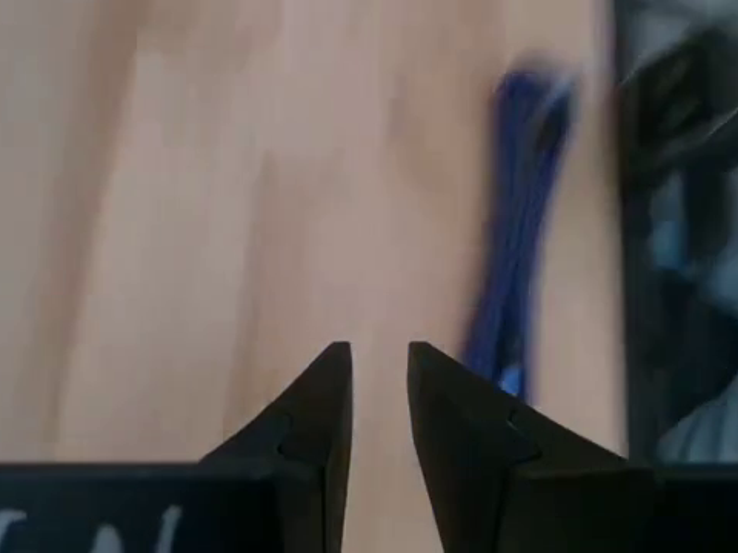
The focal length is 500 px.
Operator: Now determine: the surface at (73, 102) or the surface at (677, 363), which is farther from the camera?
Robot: surface at (677, 363)
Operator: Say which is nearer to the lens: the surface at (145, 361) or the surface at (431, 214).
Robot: surface at (145, 361)
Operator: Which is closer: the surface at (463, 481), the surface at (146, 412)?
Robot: surface at (463, 481)
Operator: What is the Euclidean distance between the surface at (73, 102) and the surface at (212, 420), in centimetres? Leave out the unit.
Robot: 11.2
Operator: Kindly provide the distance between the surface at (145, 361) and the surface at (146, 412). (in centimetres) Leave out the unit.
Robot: 1.5
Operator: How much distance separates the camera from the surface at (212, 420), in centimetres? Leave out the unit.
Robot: 15.0
